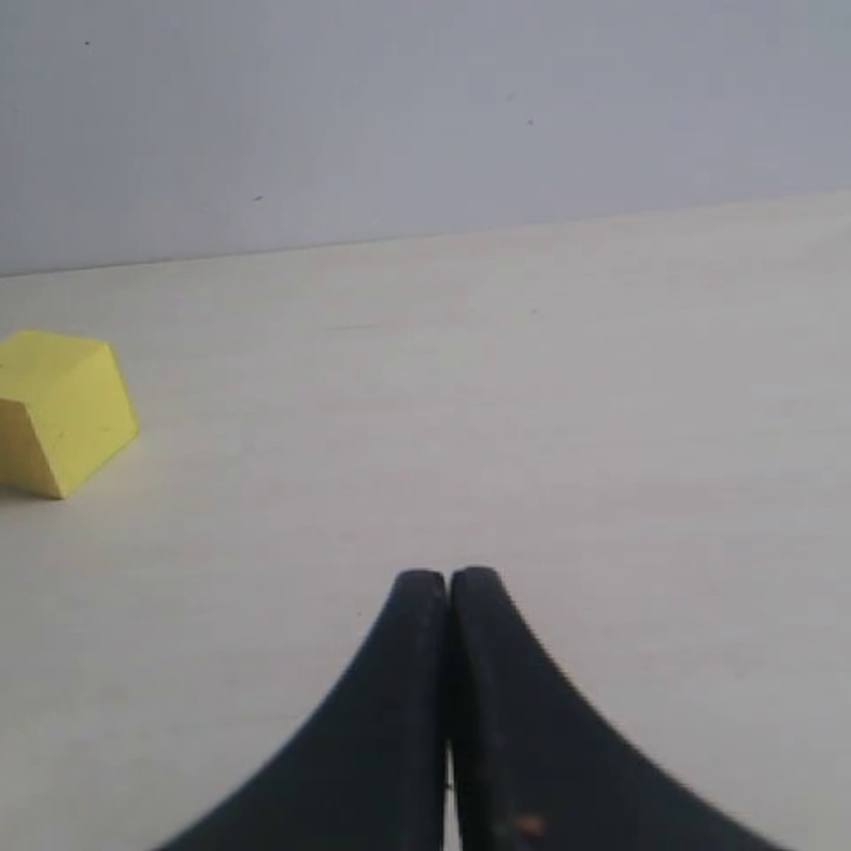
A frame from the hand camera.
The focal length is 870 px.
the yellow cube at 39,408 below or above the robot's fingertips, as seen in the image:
Above
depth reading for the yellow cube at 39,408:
0.422 meters
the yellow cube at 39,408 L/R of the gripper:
Left
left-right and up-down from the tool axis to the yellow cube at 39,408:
0.189 meters left; 0.082 meters down
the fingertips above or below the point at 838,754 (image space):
Above
